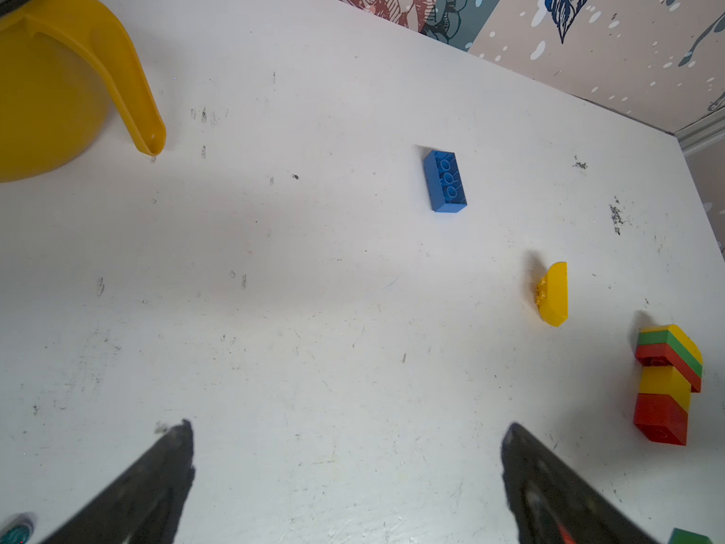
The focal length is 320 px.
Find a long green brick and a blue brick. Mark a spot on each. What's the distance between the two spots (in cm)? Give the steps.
Long green brick: pixel (662, 337), depth ≈ 39.7 cm
Blue brick: pixel (439, 165), depth ≈ 35.5 cm
Offset in the image plane ≈ 35.0 cm
Depth offset = 39.7 − 35.5 = 4.2 cm
Distance = √(offset in the image plane² + depth offset²) = √(35.0² + 4.2²) = 35.3 cm
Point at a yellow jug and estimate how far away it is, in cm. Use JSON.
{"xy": [17, 61], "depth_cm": 16.0}
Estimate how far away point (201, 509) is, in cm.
21.1
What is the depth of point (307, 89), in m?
0.348
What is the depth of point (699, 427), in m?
0.414
